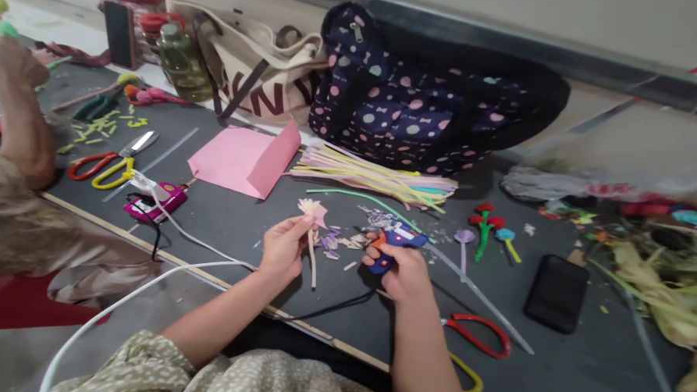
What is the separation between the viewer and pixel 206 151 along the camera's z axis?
0.507 m

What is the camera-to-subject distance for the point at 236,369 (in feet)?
0.681

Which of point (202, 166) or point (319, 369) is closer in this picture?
point (319, 369)

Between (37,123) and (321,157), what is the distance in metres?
0.521

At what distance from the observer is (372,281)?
419 millimetres

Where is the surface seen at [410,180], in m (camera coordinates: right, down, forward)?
(0.118, -0.039, 0.531)

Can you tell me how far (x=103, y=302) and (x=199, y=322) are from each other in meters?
1.002

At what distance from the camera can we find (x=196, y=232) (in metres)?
0.400

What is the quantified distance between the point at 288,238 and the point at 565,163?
58.7 cm

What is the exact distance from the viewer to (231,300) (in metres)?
0.269

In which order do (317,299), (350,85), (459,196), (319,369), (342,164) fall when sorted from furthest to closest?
(459,196)
(342,164)
(350,85)
(317,299)
(319,369)

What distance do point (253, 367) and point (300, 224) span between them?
22.8 cm

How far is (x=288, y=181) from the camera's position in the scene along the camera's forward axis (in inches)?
20.23

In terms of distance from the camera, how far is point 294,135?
0.523m

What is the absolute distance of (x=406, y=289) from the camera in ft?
1.131

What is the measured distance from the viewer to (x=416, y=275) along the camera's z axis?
340 mm

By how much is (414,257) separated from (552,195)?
0.389 m

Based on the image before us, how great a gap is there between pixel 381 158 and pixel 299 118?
241 millimetres

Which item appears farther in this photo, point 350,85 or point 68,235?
point 68,235

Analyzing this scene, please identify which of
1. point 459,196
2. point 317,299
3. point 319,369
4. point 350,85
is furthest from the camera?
point 459,196

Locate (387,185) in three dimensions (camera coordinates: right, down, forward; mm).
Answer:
(73, -27, 519)

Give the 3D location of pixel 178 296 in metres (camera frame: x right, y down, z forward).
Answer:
(-0.713, 0.558, 0.874)
